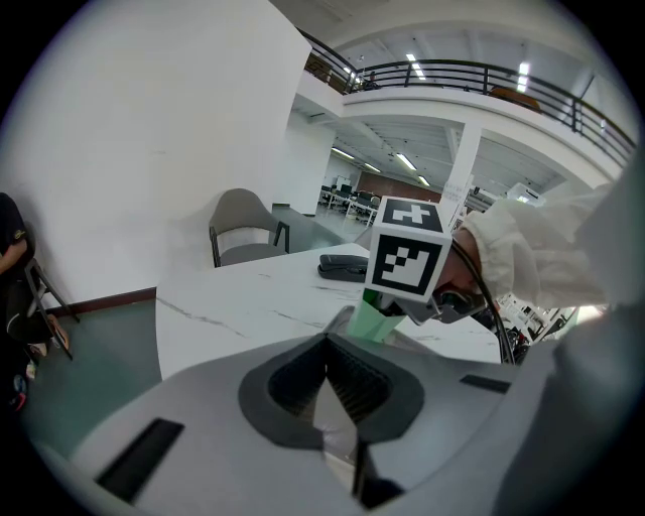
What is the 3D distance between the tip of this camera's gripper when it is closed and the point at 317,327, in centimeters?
16.2

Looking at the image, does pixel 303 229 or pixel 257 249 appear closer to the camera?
pixel 257 249

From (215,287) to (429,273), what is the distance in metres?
0.339

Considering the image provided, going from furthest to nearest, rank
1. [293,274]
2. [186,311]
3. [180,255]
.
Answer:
[180,255] > [293,274] > [186,311]

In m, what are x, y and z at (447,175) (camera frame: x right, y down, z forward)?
(3.672, -2.413, 3.372)

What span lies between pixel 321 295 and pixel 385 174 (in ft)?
19.306

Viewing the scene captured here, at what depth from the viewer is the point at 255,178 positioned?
964 mm

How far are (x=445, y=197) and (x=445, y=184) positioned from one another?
0.154 m

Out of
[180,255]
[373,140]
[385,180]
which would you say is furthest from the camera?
[385,180]

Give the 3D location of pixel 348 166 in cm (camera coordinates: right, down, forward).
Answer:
(92.0, -322.8, 485.0)

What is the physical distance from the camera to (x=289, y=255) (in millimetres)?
447

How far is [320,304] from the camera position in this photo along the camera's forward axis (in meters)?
0.307

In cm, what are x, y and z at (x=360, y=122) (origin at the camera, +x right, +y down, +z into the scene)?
(84.1, -299.5, 264.1)

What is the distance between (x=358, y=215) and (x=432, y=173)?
287.1cm

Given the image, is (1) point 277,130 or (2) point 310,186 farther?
(2) point 310,186

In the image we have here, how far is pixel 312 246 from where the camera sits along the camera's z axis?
7.999 ft

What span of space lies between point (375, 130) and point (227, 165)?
12.249ft

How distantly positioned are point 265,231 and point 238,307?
1.083 m

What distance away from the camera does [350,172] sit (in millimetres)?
4989

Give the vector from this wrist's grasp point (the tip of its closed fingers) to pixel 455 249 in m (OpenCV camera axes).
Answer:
(0.126, -0.062, 0.015)

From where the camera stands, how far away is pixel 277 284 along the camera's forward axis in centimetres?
32.5

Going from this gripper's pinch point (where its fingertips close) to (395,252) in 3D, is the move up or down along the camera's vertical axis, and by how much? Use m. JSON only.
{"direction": "up", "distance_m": 0.059}

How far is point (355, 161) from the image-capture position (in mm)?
4655

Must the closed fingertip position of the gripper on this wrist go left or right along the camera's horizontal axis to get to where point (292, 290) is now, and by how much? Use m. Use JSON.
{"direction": "left", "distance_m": 0.071}

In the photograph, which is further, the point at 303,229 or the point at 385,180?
the point at 385,180

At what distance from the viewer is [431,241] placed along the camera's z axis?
10.8 centimetres

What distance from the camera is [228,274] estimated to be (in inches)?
11.94
